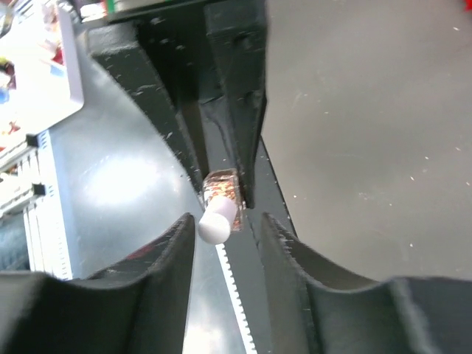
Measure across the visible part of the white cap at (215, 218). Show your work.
Physical size: about 1.4 cm
Edges: (203, 214), (231, 225)
Size in pixels = sqrt((231 - 203)^2 + (225 - 214)^2) = 30 px
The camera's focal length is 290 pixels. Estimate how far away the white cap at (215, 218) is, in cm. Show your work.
Depth = focal length * physical size / size in pixels = 290 * 1.4 / 30 = 13.5 cm
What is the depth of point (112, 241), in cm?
55.4
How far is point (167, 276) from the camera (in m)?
0.082
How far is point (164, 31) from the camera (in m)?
0.117
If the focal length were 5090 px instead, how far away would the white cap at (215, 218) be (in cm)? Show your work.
Depth = focal length * physical size / size in pixels = 5090 * 1.4 / 30 = 237.5 cm
